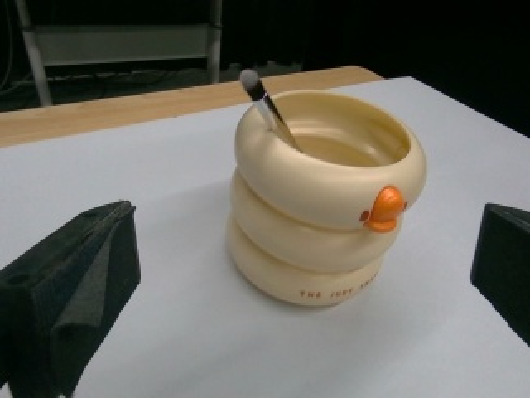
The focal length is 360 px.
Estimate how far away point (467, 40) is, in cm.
91.7
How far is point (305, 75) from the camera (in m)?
0.554
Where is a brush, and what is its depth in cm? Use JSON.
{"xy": [269, 105], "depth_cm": 16.1}
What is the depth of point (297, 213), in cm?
16.6
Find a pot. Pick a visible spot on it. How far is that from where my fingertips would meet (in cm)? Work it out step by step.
Where the fingertips would meet: at (300, 223), depth ≈ 11.4 cm
Pot: at (323, 206), depth ≈ 15.9 cm
Forward = object depth − fingertip depth = 15.9 − 11.4 = 4.5 cm
Right of the fingertips ≈ 1.4 cm
Down from the fingertips ≈ -0.4 cm
Straight-line distance = √(forward² + right² + down²) = √(4.5² + 1.4² + (-0.4)²) = 4.7 cm
